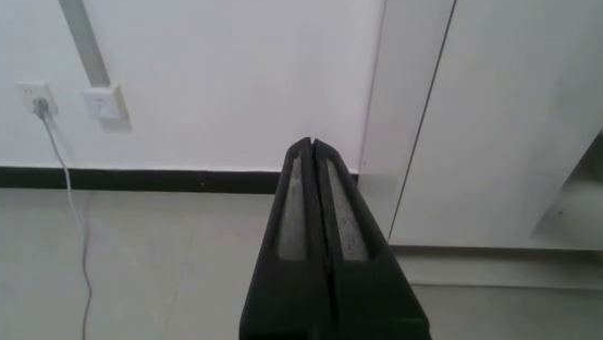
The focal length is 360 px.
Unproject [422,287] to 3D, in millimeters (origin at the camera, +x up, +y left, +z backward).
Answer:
(-207, -213, -639)

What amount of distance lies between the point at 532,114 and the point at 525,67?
0.07m

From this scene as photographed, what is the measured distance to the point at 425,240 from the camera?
55.0 cm

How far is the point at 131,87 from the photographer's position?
606 mm

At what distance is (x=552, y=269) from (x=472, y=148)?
408 mm

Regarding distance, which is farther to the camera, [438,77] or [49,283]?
[49,283]

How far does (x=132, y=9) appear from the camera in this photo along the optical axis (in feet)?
1.74

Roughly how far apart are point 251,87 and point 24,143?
18.75 inches

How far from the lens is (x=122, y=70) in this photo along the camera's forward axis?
23.09 inches

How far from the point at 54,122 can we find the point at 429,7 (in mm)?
667

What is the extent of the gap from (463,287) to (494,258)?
0.286 feet

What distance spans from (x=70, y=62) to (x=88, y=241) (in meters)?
0.33

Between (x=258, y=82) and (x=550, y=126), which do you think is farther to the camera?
(x=258, y=82)

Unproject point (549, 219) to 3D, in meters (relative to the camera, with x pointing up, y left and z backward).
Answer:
(-0.083, -0.413, -0.612)

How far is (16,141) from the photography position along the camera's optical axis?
0.67 metres

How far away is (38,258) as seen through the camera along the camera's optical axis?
62.9 centimetres

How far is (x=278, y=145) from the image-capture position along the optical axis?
693 mm

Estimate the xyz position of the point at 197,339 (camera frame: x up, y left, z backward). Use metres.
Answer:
(-0.267, 0.166, -0.549)

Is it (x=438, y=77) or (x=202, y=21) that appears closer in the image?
(x=438, y=77)

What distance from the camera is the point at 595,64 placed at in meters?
0.37

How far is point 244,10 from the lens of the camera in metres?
0.54
